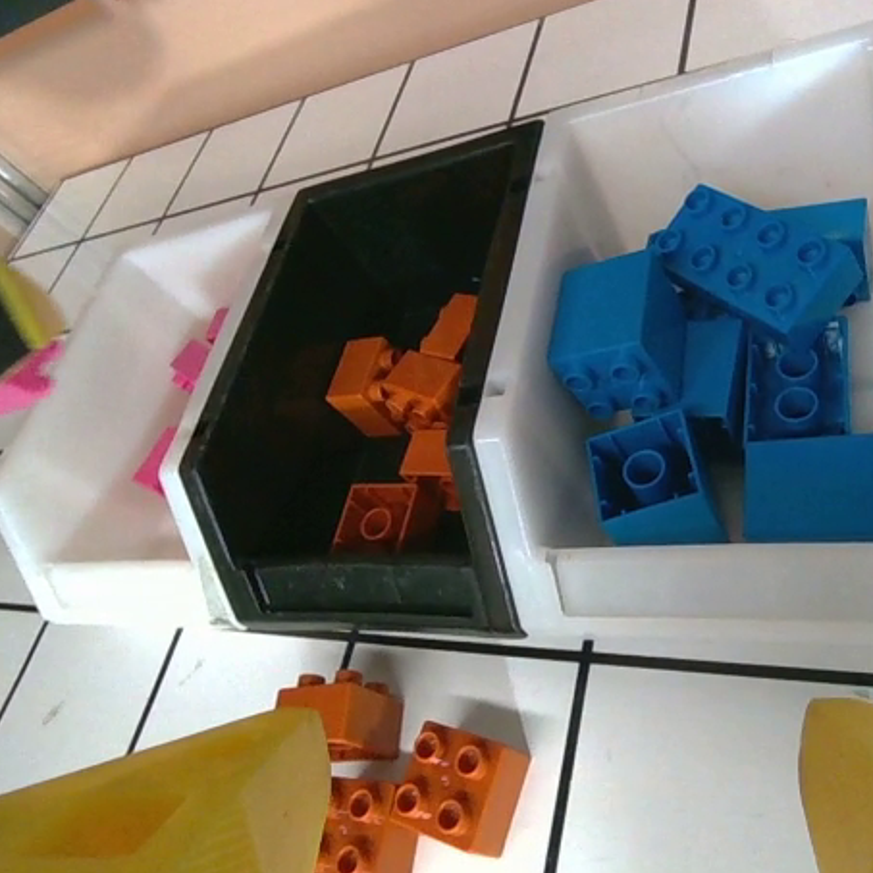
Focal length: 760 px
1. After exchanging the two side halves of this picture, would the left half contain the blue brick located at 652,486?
yes
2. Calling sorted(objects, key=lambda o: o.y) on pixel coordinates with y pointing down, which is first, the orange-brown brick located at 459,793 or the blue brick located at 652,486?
the blue brick
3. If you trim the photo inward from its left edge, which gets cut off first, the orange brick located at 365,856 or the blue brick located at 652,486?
the orange brick
